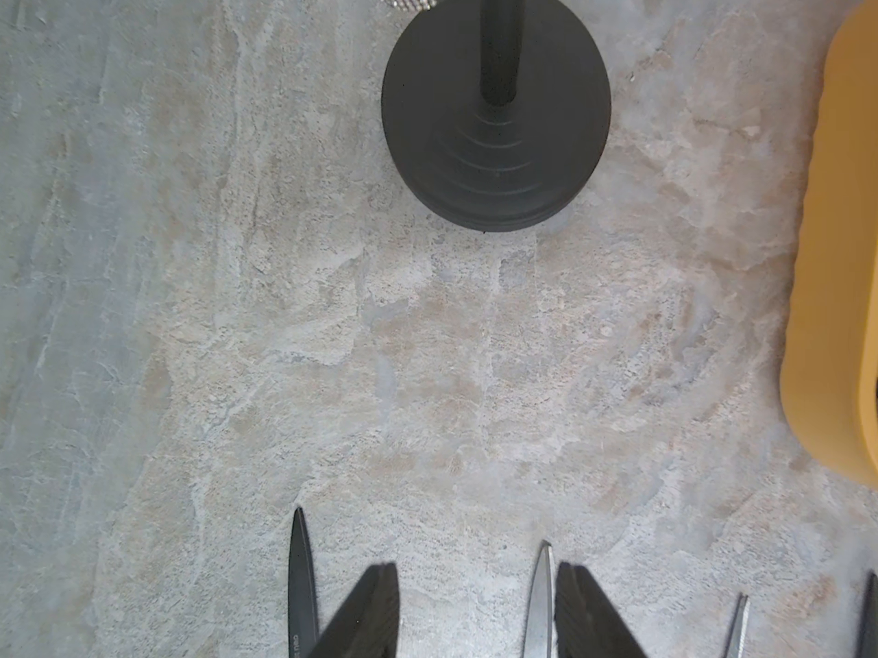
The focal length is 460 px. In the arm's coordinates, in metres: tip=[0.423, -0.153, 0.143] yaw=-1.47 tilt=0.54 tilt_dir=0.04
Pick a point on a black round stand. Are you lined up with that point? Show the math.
Black round stand: at (495, 101)
Going straight down, the gripper lands at: (477, 443)
Error right in the picture: about 0.008 m
Error up in the picture: about 0.144 m
Picture right, in the arm's axes = (cos(yaw), sin(yaw)) = (cos(-1.47), sin(-1.47)) = (0.101, -0.995)
Picture up, in the arm's axes = (-sin(yaw), cos(yaw)) = (0.995, 0.101)
Move = error right * picture right + error up * picture up = 0.008 * (0.101, -0.995) + 0.144 * (0.995, 0.101) = (0.144, 0.007) m
New position = tip + move = (0.423, -0.153) + (0.144, 0.007) = (0.567, -0.146) m
Length of the move = sqrt(0.144^2 + 0.007^2) = 0.144 m
Lined up (within 0.02 m)? 0.144 >= 0.02, so no
